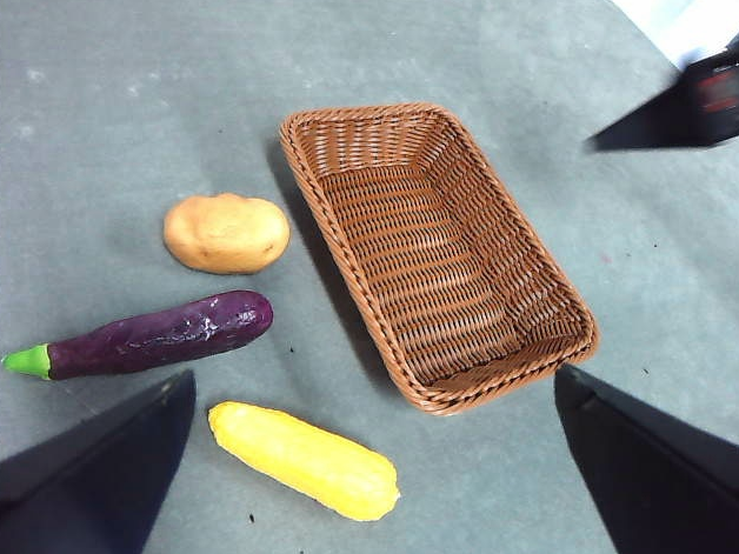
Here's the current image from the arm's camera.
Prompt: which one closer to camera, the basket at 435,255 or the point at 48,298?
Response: The point at 48,298.

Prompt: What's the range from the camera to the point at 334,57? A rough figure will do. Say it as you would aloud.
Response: Sixty-five centimetres.

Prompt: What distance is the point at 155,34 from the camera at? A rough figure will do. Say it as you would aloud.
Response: Fifty-seven centimetres.

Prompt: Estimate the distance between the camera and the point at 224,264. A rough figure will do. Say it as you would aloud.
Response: Forty-one centimetres.

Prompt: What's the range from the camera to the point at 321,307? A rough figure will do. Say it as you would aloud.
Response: Forty-five centimetres.

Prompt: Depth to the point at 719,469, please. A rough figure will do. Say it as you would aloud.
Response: Eight centimetres.

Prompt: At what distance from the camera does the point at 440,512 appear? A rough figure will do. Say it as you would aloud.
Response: Thirty-nine centimetres.

